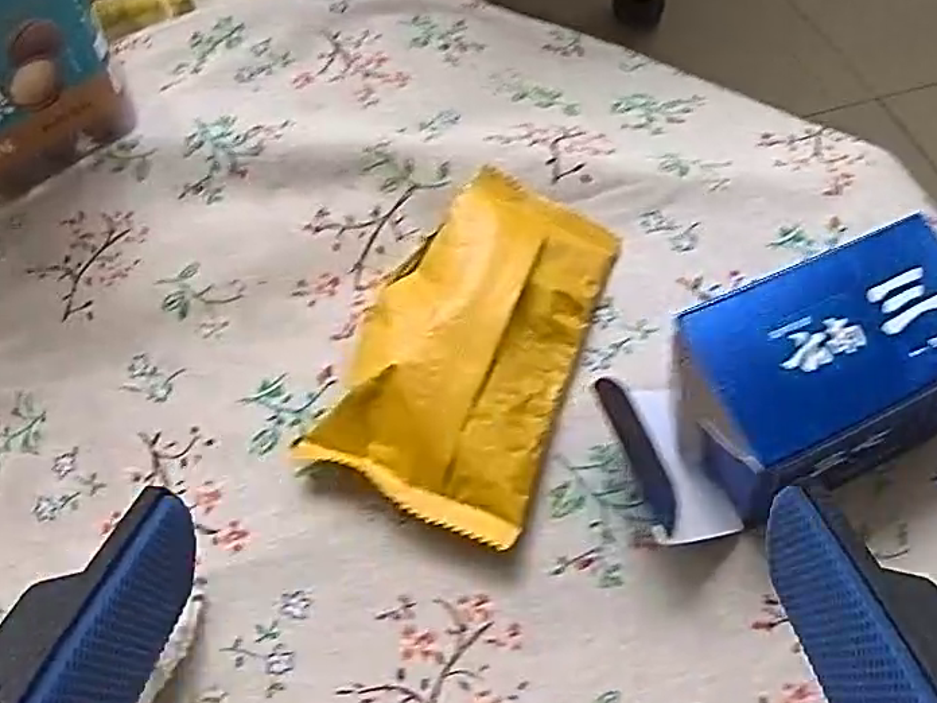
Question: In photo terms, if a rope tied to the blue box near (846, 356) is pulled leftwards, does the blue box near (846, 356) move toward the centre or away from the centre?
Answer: toward the centre

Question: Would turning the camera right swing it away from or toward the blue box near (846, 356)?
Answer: toward

